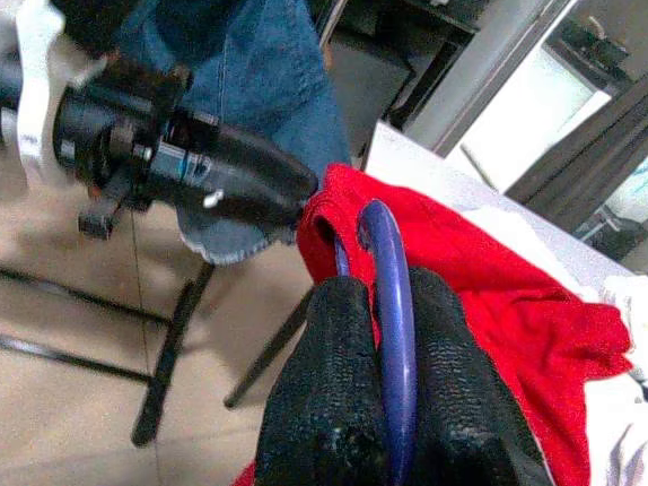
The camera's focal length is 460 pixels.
the point at 390,286 or the point at 9,447 nearer to camera
=> Closer: the point at 390,286
Estimate the true distance between the point at 572,286 and the point at 390,286. [millimetres]
=> Just about 446 millimetres.
How far away from the viewer does the point at 376,379 sit? [millimetres]
=> Depth: 64 millimetres.
How far away from the viewer does the point at 629,103 sit? [millimetres]
=> Somewhere near 1192 millimetres.
Quick check: how far is the point at 376,379 from the point at 584,346? [millimetres]
=> Somewhere around 266 millimetres.
From the camera, how far is the point at 584,346? [millimetres]
=> It's roughly 276 millimetres from the lens.
